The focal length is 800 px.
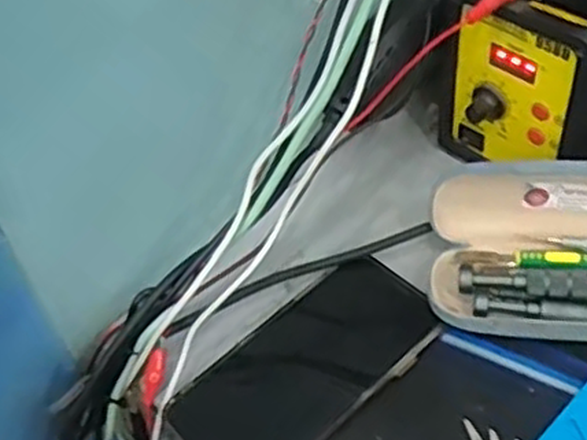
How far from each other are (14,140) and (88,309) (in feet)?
0.406

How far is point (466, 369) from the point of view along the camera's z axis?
0.449m

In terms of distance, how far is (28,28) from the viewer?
0.364 metres

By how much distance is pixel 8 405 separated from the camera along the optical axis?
1.508 ft

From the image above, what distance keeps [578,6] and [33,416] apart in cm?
38.8

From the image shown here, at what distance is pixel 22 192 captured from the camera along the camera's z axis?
40.2 cm

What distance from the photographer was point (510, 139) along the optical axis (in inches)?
20.12

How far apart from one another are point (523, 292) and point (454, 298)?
0.137 ft

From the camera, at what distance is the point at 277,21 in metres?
0.474

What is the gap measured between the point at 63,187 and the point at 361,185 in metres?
0.211

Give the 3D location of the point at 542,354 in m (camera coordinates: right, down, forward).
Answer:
(0.138, 0.074, 0.445)

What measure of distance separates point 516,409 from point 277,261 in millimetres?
170

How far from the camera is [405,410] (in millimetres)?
438

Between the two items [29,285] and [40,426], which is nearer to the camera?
[29,285]

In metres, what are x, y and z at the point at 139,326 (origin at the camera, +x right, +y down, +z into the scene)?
(-0.084, 0.057, 0.441)

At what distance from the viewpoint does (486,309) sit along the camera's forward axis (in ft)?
1.482

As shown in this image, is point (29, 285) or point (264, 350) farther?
point (264, 350)

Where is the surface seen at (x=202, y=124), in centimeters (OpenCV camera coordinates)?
(-5.5, -5.8, 47.7)

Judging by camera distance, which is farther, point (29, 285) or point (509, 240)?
point (509, 240)

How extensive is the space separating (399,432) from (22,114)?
25.3 centimetres

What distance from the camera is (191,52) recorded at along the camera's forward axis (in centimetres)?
45.1
